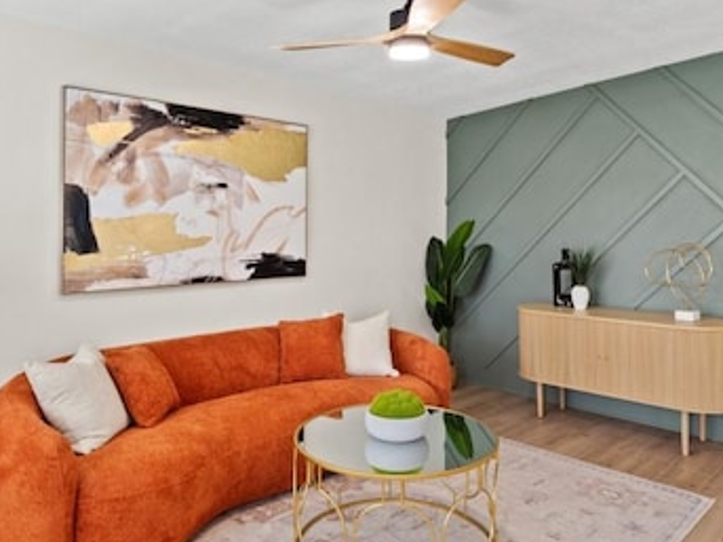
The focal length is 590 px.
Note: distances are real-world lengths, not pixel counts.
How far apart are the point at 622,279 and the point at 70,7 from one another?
12.6 feet

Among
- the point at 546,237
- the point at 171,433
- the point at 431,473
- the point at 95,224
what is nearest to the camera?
the point at 431,473

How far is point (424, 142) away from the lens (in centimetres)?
523

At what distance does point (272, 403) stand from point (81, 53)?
7.19 ft

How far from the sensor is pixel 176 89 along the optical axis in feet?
11.9

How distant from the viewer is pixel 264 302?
4142 mm

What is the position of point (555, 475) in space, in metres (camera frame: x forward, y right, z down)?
(3.26, 1.07, 1.12)

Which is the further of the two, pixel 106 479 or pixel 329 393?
pixel 329 393

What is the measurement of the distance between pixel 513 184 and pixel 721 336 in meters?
2.03

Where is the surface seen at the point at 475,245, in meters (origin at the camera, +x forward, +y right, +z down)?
(5.23, 1.03, -0.24)

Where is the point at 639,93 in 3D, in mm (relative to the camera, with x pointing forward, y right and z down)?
(4006, 1952, -1244)

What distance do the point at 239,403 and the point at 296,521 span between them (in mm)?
883

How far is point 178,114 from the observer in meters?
3.61

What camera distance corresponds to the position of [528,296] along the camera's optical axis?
15.9 ft

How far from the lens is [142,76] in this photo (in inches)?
137

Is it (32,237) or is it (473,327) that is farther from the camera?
(473,327)

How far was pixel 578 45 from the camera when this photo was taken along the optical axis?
3443mm

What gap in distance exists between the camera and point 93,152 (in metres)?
3.30

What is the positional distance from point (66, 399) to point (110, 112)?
63.4 inches

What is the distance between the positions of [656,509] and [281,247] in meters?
2.72

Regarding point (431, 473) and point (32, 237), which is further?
point (32, 237)

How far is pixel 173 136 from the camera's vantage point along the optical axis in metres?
3.59

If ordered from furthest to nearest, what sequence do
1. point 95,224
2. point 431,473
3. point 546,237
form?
point 546,237
point 95,224
point 431,473
